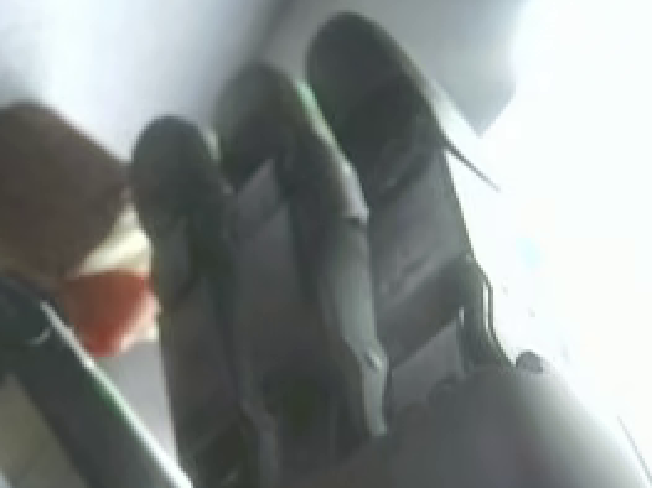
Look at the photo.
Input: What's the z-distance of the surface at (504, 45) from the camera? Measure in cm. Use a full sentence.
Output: The surface at (504, 45) lies at roughly 33.0 cm from the camera.
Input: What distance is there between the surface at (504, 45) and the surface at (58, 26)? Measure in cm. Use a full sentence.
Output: The estimated distance from the surface at (58, 26) to the surface at (504, 45) is 16.8 cm.
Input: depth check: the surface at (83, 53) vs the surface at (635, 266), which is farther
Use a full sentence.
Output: Checking the surface at (83, 53) against the surface at (635, 266), the farther from the camera turns out to be the surface at (635, 266).
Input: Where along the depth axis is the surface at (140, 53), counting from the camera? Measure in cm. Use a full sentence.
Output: The surface at (140, 53) has a depth from the camera of 28.4 cm.
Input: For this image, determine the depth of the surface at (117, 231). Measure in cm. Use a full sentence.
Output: The distance between the lens and the surface at (117, 231) is 21.1 cm.
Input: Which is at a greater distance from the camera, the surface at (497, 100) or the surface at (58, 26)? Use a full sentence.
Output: Between the surface at (497, 100) and the surface at (58, 26), the object deeper in the scene is the surface at (497, 100).
